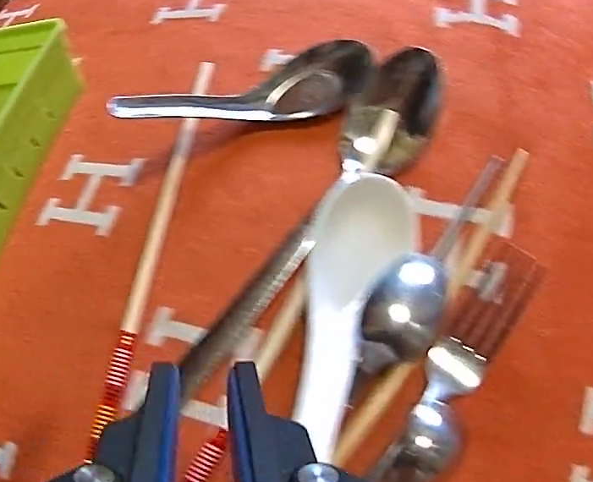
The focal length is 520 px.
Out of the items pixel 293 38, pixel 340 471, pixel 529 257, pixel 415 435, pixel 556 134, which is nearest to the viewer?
pixel 340 471

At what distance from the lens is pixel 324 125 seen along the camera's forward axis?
239 mm

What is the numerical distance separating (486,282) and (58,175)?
0.218 m

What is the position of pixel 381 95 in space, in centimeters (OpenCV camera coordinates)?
(3.9, -6.4, 22.3)

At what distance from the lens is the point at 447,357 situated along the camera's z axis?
0.180m

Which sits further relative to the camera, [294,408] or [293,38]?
[293,38]

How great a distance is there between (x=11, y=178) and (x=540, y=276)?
0.253m

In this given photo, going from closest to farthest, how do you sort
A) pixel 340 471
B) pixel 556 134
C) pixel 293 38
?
pixel 340 471 → pixel 556 134 → pixel 293 38

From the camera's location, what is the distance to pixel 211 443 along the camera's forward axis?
0.179m

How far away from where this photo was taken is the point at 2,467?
0.185 meters

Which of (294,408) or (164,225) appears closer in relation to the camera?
(294,408)

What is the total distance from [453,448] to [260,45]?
22.2cm

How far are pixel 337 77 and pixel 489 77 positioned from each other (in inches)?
3.04

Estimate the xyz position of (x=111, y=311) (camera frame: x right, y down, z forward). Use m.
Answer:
(-0.080, 0.031, 0.214)

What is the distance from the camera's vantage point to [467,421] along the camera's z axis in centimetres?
17.0

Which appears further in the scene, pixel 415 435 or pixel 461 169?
pixel 461 169

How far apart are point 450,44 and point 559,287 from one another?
13.6 centimetres

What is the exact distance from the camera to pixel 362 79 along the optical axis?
231mm

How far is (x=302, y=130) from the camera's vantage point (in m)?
0.240

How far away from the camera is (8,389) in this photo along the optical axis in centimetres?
20.3

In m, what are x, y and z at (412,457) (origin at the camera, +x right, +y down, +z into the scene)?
(0.041, 0.072, 0.161)

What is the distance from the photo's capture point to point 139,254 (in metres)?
0.224

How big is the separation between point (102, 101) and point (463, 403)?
24.4cm
